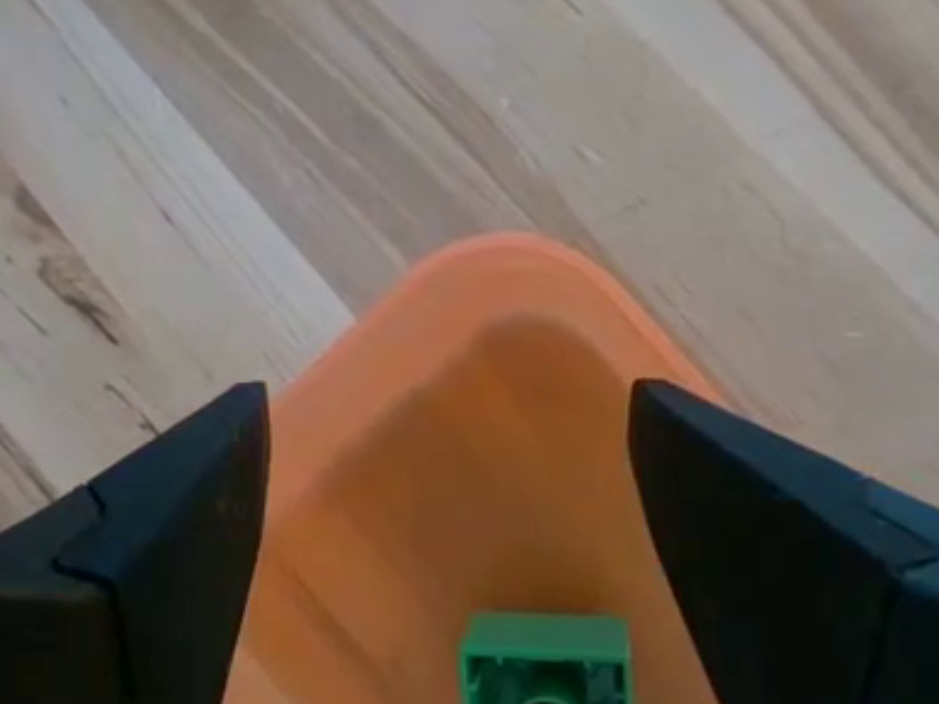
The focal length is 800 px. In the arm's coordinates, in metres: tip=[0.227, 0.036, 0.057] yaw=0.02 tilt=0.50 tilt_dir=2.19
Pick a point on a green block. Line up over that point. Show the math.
Green block: pixel (567, 658)
Spot straight below the gripper: (523, 377)
Gap right in the picture ≈ 0.011 m
Gap up in the picture ≈ -0.048 m
Picture right, in the arm's axes = (cos(yaw), sin(yaw)) = (cos(0.02), sin(0.02)) = (1.000, 0.020)
Picture up, in the arm's axes = (-sin(yaw), cos(yaw)) = (-0.020, 1.000)
Move = gap right * picture right + gap up * picture up = 0.011 * (1.000, 0.020) + (-0.048) * (-0.020, 1.000) = (0.012, -0.048) m
Goal = tip + move = (0.227, 0.036) + (0.012, -0.048) = (0.239, -0.012) m
Distance to move = sqrt(0.012^2 + (-0.048)^2) = 0.049 m
Already lined up (within 0.02 m)? 0.049 >= 0.02, so no
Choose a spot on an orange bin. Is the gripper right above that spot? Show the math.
Orange bin: pixel (452, 516)
Spot straight below the gripper: (523, 377)
Gap right in the picture ≈ -0.017 m
Gap up in the picture ≈ -0.032 m
Picture right, in the arm's axes = (cos(yaw), sin(yaw)) = (cos(0.02), sin(0.02)) = (1.000, 0.020)
Picture up, in the arm's axes = (-sin(yaw), cos(yaw)) = (-0.020, 1.000)
Move = gap right * picture right + gap up * picture up = -0.017 * (1.000, 0.020) + (-0.032) * (-0.020, 1.000) = (-0.016, -0.032) m
Goal = tip + move = (0.227, 0.036) + (-0.016, -0.032) = (0.211, 0.004) m
Distance to move = sqrt((-0.016)^2 + (-0.032)^2) = 0.036 m
Lined up (within 0.02 m)? 0.036 >= 0.02, so no
